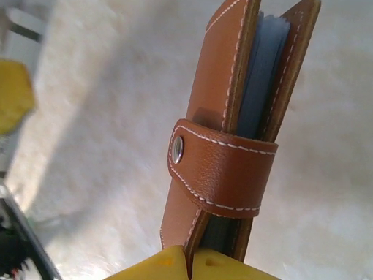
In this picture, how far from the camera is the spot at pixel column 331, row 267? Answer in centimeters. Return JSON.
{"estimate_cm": 15.6}

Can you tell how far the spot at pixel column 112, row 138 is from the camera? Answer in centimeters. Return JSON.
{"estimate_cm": 29.8}

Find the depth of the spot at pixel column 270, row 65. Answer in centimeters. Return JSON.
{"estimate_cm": 8.3}

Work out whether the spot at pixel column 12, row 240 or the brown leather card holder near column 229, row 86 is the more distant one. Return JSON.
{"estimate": "spot at pixel column 12, row 240"}

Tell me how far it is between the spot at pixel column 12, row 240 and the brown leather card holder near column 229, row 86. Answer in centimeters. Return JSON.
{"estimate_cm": 41.3}

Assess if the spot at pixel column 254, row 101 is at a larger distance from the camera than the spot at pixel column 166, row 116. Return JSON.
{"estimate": false}

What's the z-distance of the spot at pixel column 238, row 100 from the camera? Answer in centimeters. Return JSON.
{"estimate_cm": 7.8}

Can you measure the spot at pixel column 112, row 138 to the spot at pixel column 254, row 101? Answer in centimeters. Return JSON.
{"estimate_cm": 23.4}

